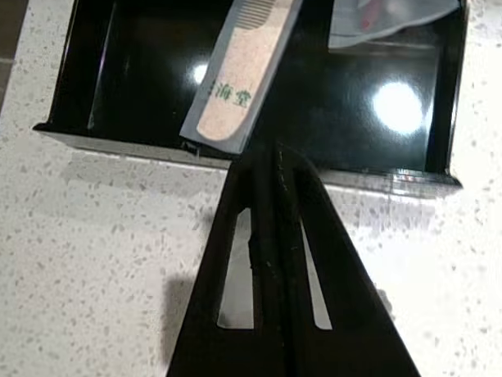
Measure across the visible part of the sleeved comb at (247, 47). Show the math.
Physical size ≈ 4.0 cm
Endpoints: (218, 36), (280, 61)
Size in the image = √((280 − 218)² + (61 − 36)²) = 67 px
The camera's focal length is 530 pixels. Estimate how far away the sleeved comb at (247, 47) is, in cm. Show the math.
Distance from the camera = focal length × physical size / size in the image = 530 × 4.0 / 67 = 31.6 cm
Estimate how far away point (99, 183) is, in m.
0.33
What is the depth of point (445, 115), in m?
0.26
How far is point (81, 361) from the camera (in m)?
0.31
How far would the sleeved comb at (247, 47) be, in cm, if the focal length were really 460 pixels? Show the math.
Distance from the camera = focal length × physical size / size in the image = 460 × 4.0 / 67 = 27.5 cm
